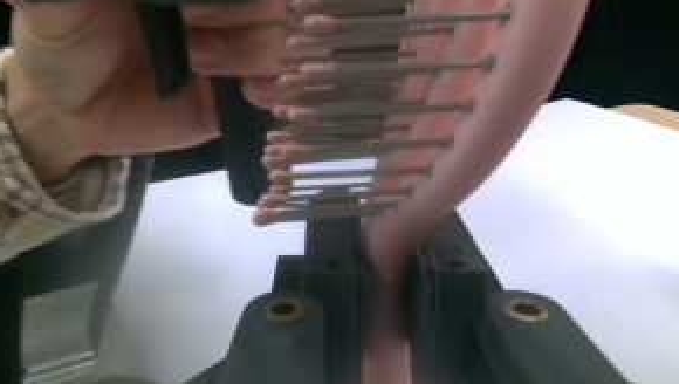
> Distance of pixel column 40, row 129 from the lens?
about 201mm
> depth of pixel column 675, row 12
about 1115mm
> How far from pixel column 382, row 5 is pixel column 675, row 12?
about 1322mm
> Along the viewing direction, how far away is pixel column 616, row 92?
about 1149mm
> How far into the scene is pixel column 223, row 289, counting from the camera?
about 329mm
> Pixel column 616, row 92 is how far from pixel column 148, row 97?
about 1196mm
> Need depth of pixel column 207, row 279 from the camera.
about 343mm
> How much distance lies between pixel column 223, row 289 and pixel column 207, row 279, point to point?
about 20mm
